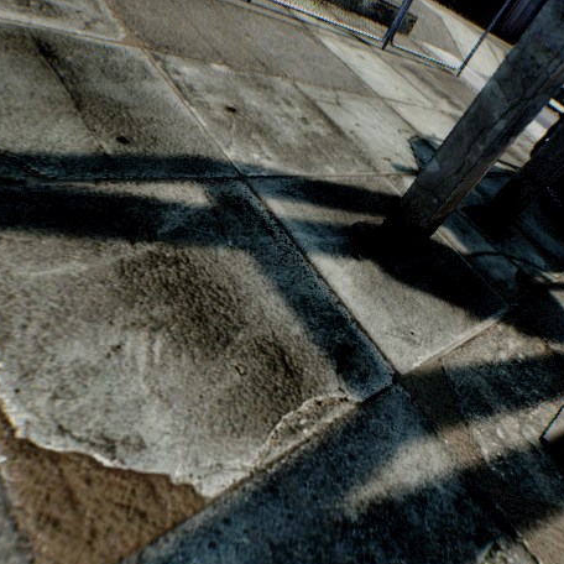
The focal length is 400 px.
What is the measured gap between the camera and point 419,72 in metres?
9.55

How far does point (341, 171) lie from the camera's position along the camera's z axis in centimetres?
413

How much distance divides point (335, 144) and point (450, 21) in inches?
663

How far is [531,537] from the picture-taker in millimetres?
2000

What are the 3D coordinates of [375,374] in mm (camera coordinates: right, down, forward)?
(583, 577, 2377)

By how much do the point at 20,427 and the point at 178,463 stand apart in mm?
591

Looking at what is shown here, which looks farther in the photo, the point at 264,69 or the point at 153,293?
the point at 264,69

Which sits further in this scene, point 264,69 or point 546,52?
point 264,69

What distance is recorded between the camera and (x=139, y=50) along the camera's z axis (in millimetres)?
4024

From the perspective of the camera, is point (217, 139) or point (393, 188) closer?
point (217, 139)

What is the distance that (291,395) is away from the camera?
2031 mm

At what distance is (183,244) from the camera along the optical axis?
2480 mm

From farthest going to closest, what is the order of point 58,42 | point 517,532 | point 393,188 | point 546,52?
point 393,188 → point 58,42 → point 546,52 → point 517,532

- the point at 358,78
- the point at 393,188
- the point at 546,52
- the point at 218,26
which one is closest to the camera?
the point at 546,52

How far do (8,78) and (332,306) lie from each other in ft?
8.71

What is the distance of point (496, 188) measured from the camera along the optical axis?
607 cm

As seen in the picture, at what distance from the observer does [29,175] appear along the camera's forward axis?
2362 mm

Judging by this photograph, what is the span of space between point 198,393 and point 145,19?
14.6ft

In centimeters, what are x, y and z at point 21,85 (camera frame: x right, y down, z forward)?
(-174, -130, 289)

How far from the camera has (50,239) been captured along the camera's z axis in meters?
2.12

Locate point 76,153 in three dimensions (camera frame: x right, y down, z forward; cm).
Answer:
(-128, -79, 265)

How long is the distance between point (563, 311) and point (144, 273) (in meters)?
4.29

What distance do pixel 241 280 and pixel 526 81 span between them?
6.98 feet
